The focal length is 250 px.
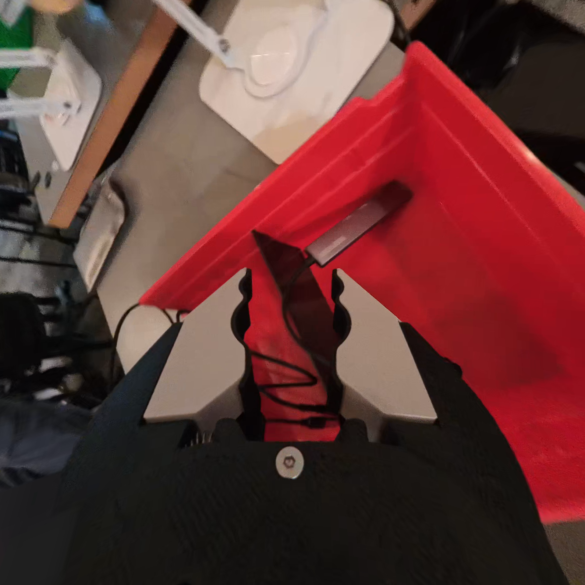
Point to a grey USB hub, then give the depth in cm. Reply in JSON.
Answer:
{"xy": [357, 225], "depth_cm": 19.9}

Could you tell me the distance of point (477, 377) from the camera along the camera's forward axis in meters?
0.19

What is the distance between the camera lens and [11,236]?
9.602ft

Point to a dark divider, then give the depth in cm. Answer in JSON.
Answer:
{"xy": [303, 285], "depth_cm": 22.2}

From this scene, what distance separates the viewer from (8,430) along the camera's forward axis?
53.3cm

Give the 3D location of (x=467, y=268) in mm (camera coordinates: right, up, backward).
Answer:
(138, 19, -194)

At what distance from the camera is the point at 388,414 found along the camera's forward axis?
0.06 m

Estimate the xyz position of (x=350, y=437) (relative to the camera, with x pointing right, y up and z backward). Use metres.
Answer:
(0.014, -0.034, -0.057)

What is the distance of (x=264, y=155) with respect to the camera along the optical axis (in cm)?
29.6

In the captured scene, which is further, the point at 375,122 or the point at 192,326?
the point at 375,122

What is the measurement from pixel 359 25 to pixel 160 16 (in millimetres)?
290

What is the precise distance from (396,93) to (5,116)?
0.57 metres

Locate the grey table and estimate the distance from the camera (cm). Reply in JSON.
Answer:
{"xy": [177, 177], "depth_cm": 37.5}

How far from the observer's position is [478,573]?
37 mm

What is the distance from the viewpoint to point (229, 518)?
1.69 inches

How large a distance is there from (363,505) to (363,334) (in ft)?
0.17

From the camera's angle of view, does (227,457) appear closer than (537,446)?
Yes

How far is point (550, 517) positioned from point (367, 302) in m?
0.11

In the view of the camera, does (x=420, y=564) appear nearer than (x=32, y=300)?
Yes

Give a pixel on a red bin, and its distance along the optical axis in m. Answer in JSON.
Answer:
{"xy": [474, 285], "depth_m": 0.192}

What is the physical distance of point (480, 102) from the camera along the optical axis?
11.2 cm
